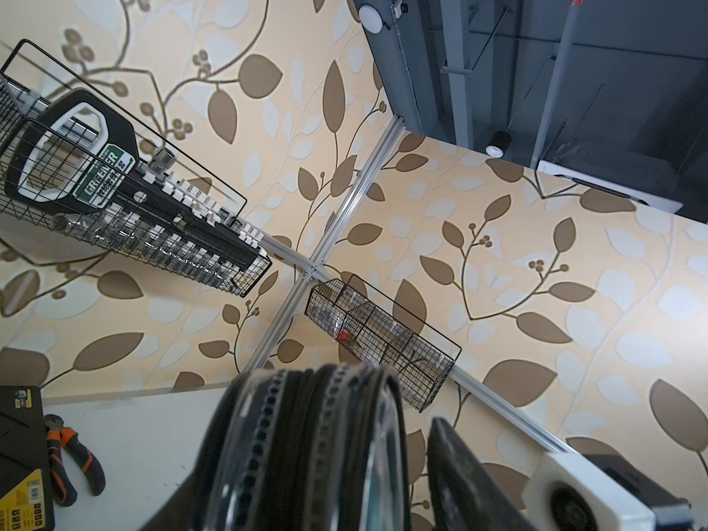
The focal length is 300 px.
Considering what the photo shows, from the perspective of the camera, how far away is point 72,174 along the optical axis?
308 millimetres

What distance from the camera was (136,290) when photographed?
557 mm

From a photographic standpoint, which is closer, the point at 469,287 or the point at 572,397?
the point at 572,397

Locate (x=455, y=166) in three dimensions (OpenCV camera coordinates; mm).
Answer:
(295, -271, 880)

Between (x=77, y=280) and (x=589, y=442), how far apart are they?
0.988 metres

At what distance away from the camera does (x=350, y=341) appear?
0.714 metres

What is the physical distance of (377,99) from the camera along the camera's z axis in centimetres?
87.2

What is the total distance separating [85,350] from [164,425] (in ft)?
0.675

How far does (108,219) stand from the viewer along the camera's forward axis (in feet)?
1.139

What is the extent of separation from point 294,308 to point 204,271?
1.647 feet

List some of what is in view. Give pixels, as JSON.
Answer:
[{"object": "clear black-rimmed zip pouch", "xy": [308, 450]}]

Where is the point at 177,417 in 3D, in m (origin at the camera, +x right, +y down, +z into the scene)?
(-0.388, 0.311, 0.632)

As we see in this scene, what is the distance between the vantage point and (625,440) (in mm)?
596

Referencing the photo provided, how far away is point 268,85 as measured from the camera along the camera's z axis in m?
0.588

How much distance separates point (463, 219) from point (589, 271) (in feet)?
0.977

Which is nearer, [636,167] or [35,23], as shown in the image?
[35,23]

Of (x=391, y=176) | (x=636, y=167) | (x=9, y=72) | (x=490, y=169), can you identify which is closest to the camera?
(x=9, y=72)

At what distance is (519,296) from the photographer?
727mm
